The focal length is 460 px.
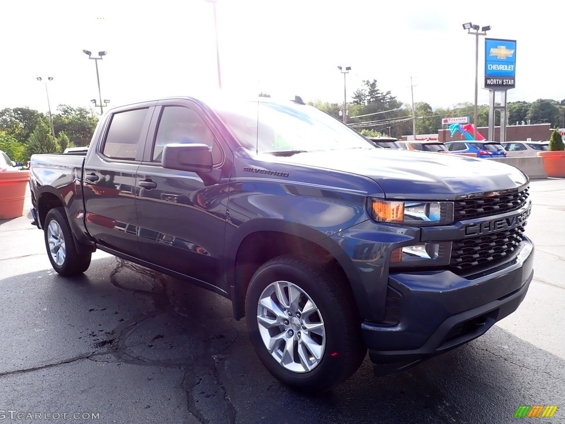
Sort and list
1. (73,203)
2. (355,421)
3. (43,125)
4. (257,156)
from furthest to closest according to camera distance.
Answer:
(43,125) > (73,203) > (257,156) > (355,421)

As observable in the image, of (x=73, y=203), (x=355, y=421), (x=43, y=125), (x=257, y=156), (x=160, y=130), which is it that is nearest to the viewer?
(x=355, y=421)

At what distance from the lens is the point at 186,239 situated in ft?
11.3

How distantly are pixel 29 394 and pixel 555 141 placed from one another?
19.7 m

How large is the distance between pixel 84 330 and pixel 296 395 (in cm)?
207

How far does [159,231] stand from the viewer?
3680 millimetres

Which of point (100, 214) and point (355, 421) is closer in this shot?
point (355, 421)

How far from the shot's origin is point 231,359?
10.9ft

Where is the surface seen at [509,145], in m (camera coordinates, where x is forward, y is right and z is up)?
(28.37, 13.86, 4.07)

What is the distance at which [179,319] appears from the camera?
409 cm

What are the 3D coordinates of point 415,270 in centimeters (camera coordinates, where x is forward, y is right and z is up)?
(237, 68, -30)

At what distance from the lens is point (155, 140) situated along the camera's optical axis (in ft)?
12.6

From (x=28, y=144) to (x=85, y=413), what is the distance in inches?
1829

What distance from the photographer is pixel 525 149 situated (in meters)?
27.6

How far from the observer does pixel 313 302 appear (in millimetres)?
2624

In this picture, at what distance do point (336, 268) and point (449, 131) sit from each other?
64836 mm

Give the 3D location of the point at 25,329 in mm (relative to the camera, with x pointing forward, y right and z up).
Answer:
(3953, -2208, -1009)

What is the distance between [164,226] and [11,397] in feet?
4.90

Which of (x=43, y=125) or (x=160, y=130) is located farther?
(x=43, y=125)

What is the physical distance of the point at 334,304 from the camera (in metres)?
2.50

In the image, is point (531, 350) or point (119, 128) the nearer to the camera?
point (531, 350)

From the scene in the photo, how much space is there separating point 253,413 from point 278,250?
0.99 m

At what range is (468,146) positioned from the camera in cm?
2251
